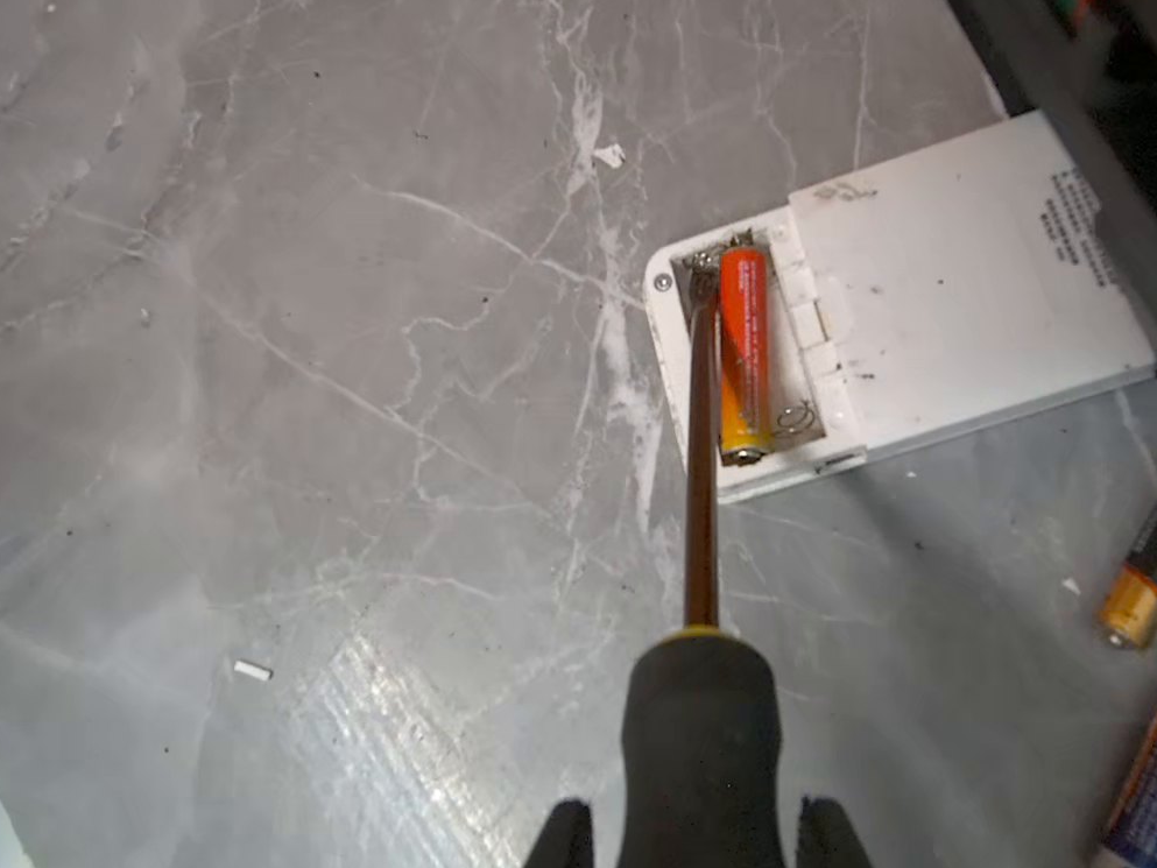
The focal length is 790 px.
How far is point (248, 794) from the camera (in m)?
0.169
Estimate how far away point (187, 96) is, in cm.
21.9
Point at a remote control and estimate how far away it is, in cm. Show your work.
Pixel: (944, 296)
Opposite edges: (846, 174), (929, 443)
Size in the image = √((929 − 846)² + (443 − 174)²) = 282 px
Actual size ≈ 5.4 cm
Depth = focal length × actual size / size in the image = 790 × 5.4 / 282 = 15.1 cm
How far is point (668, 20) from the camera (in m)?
0.202
